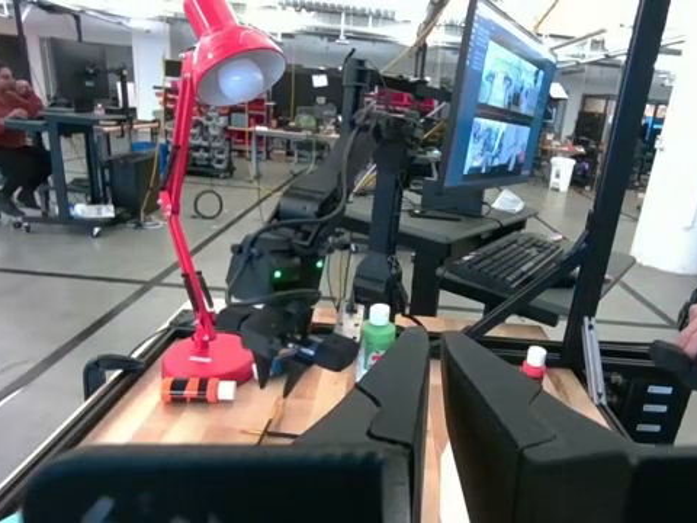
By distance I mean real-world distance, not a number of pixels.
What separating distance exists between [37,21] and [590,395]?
169.76 inches

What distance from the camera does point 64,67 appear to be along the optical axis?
3.569 meters

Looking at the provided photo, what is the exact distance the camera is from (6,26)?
11.381 ft

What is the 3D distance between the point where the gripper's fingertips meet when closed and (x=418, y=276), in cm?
80.9

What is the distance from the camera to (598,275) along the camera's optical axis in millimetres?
711

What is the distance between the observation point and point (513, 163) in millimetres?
1053

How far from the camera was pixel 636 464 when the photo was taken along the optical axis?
3.4cm

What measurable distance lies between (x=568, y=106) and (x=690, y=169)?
1.148 meters

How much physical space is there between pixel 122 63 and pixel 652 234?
428.2 cm

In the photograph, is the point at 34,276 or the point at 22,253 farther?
the point at 22,253

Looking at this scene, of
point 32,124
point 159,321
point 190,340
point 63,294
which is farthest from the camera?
point 32,124

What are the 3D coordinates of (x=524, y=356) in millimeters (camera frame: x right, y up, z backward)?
(270, -145, -695)

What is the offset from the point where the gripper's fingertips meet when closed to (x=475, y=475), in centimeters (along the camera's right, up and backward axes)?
(0.1, -1.6, 3.0)

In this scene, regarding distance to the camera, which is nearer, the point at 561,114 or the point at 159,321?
the point at 159,321

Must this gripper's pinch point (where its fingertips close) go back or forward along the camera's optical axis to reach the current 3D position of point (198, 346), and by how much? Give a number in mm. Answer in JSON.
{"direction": "forward", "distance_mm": 517}

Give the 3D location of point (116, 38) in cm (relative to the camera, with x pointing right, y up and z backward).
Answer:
(-181.8, 176.3, -388.9)

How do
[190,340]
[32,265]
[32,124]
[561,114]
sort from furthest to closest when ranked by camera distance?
[561,114]
[32,124]
[32,265]
[190,340]

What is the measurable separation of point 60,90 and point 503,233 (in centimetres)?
367.9

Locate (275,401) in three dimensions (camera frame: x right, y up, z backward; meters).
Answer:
(-0.088, -0.171, -0.583)

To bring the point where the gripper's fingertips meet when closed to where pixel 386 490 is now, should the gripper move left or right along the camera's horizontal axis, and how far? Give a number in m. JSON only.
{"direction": "left", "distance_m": 0.017}

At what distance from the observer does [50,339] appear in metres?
2.065

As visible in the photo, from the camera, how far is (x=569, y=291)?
83.9cm

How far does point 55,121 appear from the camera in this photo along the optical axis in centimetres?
310.2

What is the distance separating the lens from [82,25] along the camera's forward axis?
12.252 feet

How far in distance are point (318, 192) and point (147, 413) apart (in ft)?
1.065

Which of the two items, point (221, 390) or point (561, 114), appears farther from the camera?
point (561, 114)

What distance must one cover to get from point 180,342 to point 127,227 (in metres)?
2.783
